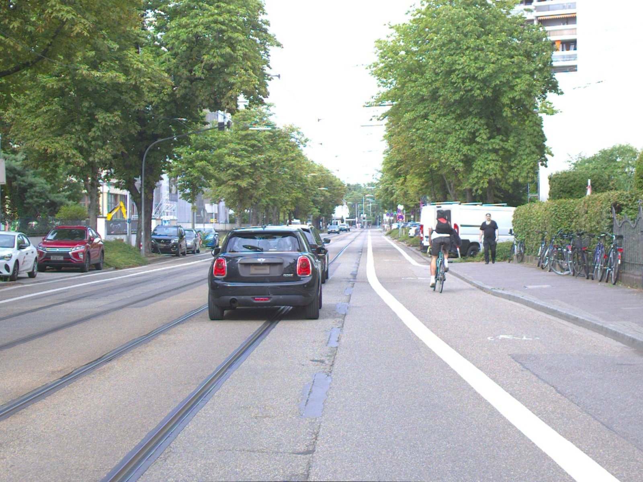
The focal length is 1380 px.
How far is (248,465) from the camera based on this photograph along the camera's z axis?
28.1ft

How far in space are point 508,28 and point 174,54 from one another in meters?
15.8

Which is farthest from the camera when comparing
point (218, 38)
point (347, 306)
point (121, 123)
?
point (218, 38)

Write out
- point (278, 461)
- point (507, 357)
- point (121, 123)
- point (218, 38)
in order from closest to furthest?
point (278, 461) → point (507, 357) → point (121, 123) → point (218, 38)

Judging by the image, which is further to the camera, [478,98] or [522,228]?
[478,98]

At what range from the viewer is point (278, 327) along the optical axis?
19.8 meters

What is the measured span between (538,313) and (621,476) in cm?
1407

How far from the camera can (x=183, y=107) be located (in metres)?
64.1

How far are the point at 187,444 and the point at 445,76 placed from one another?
5744cm

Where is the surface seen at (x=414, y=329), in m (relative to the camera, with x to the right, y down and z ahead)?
(1.28, 1.22, 19.10)

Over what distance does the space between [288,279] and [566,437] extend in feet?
34.8

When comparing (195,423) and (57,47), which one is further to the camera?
(57,47)

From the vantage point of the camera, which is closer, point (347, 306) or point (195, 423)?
point (195, 423)

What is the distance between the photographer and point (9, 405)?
11302 millimetres

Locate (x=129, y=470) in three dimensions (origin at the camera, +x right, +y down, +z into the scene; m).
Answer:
(-1.18, 1.40, 8.45)

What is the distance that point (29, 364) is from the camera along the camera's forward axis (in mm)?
14547

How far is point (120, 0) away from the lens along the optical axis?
33808 mm

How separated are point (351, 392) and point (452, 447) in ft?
10.3

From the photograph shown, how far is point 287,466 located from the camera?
27.8ft

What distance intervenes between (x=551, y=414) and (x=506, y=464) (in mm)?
2292

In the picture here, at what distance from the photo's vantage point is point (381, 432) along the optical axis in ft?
32.4

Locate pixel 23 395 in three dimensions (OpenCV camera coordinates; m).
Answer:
(-2.60, 1.34, 12.01)

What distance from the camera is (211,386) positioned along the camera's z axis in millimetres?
12800
